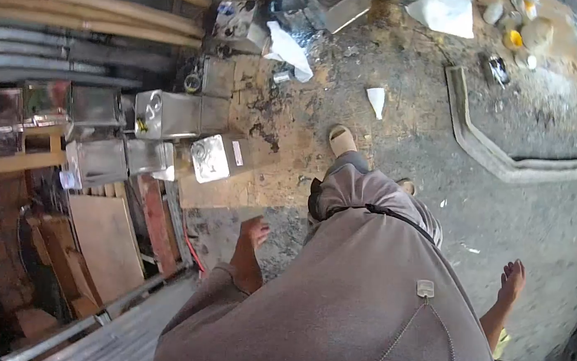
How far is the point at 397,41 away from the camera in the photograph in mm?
1151

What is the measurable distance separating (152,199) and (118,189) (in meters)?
0.272

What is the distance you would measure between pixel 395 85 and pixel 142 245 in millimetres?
2060

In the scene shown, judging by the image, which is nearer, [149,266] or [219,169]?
[219,169]

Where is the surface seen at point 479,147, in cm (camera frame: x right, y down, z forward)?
(105.2, -15.2, 110.6)

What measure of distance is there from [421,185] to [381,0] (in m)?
1.079

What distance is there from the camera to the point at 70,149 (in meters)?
0.945

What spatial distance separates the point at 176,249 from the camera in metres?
1.796

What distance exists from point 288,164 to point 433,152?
0.838 metres

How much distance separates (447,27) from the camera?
980 millimetres

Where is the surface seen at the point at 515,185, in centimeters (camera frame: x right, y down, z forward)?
(130.3, 7.3, 103.7)

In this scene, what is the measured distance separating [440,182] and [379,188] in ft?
2.990

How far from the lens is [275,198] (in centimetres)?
159.5

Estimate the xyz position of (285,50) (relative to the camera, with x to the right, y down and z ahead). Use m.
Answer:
(-0.022, -0.735, 1.310)

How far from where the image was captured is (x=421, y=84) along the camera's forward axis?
1.160m

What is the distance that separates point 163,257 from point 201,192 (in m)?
0.562

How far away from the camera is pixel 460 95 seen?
1.063 meters

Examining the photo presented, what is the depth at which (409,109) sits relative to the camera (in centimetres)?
120.9

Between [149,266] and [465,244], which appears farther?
[149,266]

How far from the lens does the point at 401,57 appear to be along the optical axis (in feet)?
3.814
